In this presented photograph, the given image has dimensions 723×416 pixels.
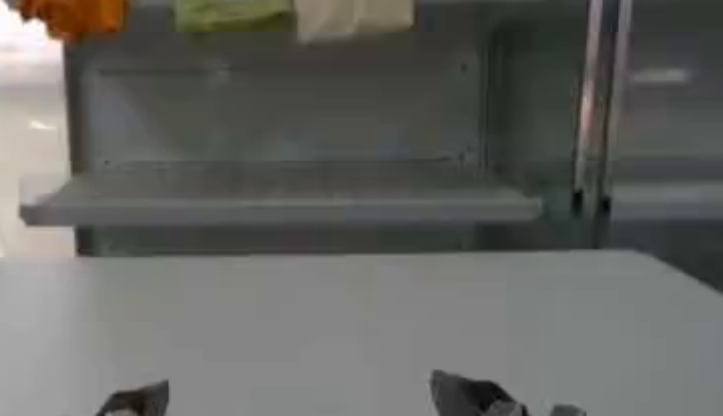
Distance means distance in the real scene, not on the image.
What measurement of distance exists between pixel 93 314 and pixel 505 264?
1.131 feet

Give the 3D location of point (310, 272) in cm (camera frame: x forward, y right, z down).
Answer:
(56.4, -4.5, 5.5)

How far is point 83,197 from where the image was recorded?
1.139m

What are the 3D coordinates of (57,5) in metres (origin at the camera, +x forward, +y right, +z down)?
(1.030, -0.484, -0.322)

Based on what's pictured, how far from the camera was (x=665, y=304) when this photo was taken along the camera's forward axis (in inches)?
19.73

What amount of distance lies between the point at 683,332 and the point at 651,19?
1.174m

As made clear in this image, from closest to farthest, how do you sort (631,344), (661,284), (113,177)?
(631,344)
(661,284)
(113,177)

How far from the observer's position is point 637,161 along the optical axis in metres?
1.517

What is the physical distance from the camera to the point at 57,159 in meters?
1.653

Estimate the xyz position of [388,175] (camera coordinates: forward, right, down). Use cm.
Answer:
(134.8, 4.9, -6.2)

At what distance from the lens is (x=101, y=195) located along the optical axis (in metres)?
1.157

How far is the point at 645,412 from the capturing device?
1.122 feet

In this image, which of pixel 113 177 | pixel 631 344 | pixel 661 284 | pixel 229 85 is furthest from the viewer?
pixel 229 85

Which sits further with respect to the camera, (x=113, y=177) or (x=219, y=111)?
(x=219, y=111)

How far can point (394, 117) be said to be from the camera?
1489 millimetres

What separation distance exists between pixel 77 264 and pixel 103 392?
0.861 ft

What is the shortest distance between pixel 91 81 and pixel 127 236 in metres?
0.349

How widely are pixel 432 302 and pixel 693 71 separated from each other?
1.248 m

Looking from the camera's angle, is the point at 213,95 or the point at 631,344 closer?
the point at 631,344

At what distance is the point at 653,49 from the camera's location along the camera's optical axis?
4.864 feet

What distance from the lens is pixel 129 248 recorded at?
4.835ft

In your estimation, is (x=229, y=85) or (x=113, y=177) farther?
(x=229, y=85)

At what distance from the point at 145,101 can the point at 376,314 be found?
1.131 meters
